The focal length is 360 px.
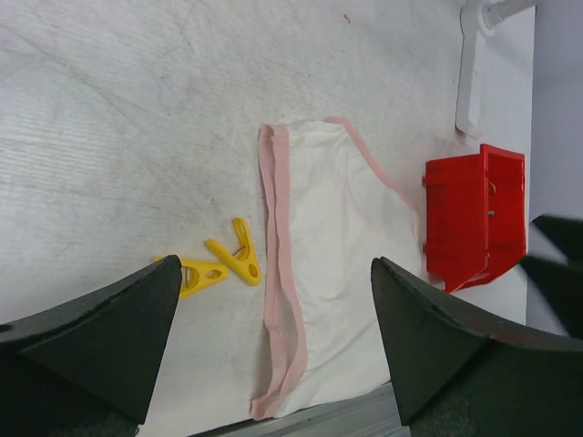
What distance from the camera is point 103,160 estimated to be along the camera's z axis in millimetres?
236

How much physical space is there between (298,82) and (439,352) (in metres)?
0.303

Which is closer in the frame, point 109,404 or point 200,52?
point 109,404

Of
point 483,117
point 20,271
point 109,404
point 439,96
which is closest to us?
point 109,404

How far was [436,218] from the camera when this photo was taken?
1.489ft

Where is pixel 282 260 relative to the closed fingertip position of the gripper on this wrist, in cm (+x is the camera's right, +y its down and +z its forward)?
(-0.1, 1.7, 16.8)

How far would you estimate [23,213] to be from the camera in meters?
0.210

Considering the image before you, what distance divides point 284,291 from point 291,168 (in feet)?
0.356

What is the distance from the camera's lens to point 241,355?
29.9 centimetres

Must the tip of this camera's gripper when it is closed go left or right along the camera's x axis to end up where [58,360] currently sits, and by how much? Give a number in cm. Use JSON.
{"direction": "left", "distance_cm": 4.1}

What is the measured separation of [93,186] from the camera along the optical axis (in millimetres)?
232

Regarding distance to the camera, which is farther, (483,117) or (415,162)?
(483,117)

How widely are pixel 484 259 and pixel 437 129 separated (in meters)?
0.189

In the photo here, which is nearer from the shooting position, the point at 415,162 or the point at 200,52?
the point at 200,52

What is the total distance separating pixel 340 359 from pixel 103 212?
0.865ft

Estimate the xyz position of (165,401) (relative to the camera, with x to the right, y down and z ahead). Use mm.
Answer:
(-91, 131, 260)

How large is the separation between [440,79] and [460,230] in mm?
215

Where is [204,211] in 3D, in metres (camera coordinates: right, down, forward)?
(-0.066, -0.009, 0.279)

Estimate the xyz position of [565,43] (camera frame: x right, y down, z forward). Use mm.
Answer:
(557, -362, 716)

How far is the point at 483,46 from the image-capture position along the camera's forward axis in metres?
0.523

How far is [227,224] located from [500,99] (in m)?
0.557

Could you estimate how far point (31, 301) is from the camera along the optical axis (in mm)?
212

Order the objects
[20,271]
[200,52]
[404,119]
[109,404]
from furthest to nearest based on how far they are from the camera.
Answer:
[404,119]
[200,52]
[20,271]
[109,404]

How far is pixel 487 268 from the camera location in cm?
49.2

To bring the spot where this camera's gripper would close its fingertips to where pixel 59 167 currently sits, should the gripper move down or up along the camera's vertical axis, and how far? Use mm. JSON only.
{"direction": "up", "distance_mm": 51}

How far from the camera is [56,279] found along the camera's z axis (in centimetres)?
22.0

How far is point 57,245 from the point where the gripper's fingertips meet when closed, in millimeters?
156
